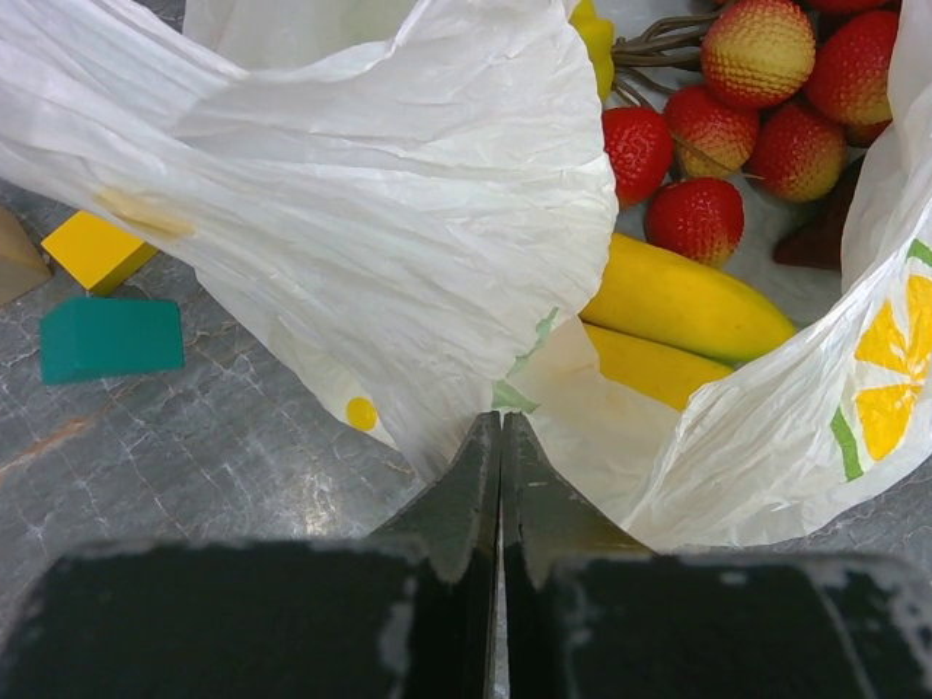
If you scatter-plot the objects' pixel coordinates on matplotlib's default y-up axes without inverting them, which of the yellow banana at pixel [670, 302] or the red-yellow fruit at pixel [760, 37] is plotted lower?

The red-yellow fruit.

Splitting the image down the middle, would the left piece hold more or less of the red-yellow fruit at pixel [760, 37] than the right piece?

Less.

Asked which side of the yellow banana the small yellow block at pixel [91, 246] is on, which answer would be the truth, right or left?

Left.

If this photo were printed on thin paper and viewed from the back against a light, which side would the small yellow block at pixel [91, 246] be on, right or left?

Right.

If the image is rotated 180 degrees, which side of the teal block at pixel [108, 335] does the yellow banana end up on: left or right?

Left.

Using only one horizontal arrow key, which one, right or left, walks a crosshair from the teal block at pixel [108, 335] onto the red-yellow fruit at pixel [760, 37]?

Right.

